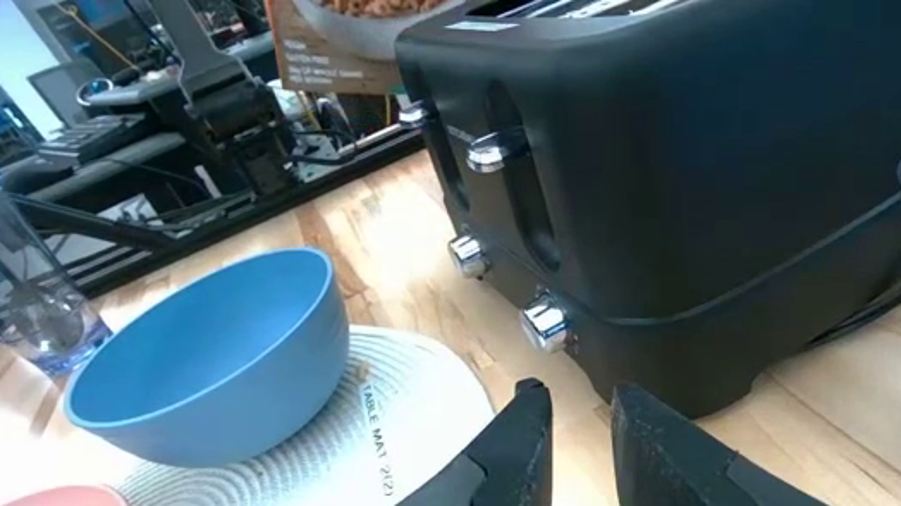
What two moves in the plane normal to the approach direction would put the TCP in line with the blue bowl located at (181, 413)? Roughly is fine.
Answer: Needs 0.17 m to the left and 0.08 m down to point at the blue bowl located at (181, 413).
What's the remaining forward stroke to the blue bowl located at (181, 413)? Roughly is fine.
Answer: Around 0.13 m forward.
